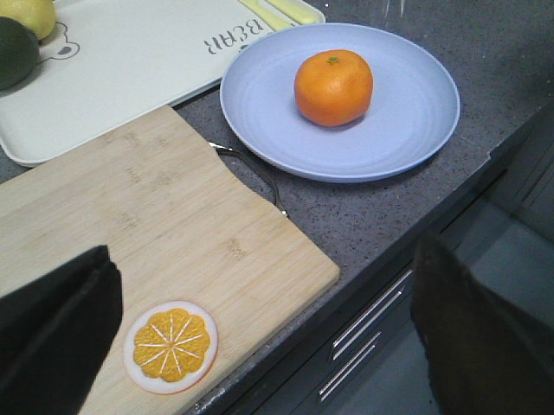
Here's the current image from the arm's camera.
(1) Across, is the orange located at 333,81 bigger than 3.7 cm? True or false?
Solution: True.
(2) How far back from the lens is the plate located at 410,120?
Solution: 41.3 cm.
(3) Tell me the distance from the viewpoint to the orange located at 333,81.
Solution: 37.0 cm.
